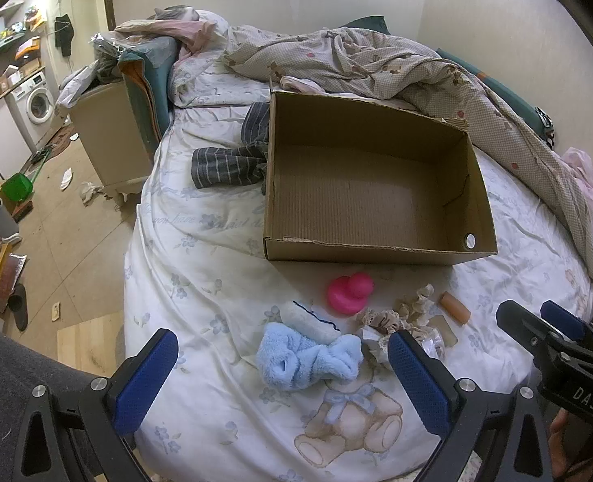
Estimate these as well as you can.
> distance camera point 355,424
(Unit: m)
Around 0.192 metres.
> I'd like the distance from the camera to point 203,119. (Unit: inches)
Around 20.8 inches.
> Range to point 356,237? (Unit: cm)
Around 32.8 centimetres.
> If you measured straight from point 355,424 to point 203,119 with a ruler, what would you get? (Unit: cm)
Around 64.7 centimetres.
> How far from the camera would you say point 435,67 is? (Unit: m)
Around 0.532 metres.
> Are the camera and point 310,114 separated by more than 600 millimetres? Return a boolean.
False
